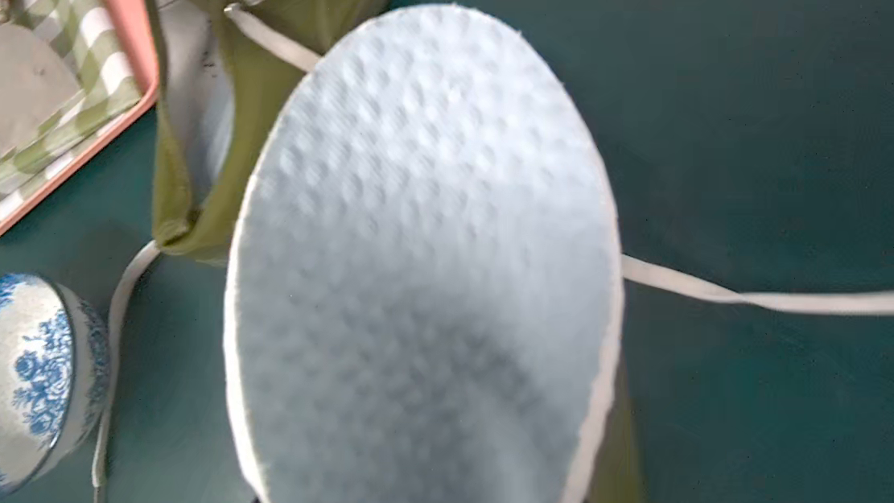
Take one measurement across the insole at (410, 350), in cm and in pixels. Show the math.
Real size ≈ 5.6 cm
Edges: (225, 350), (617, 350)
Size in the image = 617 - 225 = 392 px
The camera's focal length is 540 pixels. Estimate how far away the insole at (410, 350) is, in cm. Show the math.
Distance from the camera = focal length · real size / size in the image = 540 · 5.6 / 392 = 7.7 cm
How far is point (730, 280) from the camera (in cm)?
24.8
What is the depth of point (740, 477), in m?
0.231
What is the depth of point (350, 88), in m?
0.082
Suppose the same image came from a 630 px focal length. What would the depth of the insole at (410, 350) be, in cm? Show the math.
Distance from the camera = focal length · real size / size in the image = 630 · 5.6 / 392 = 9.0 cm
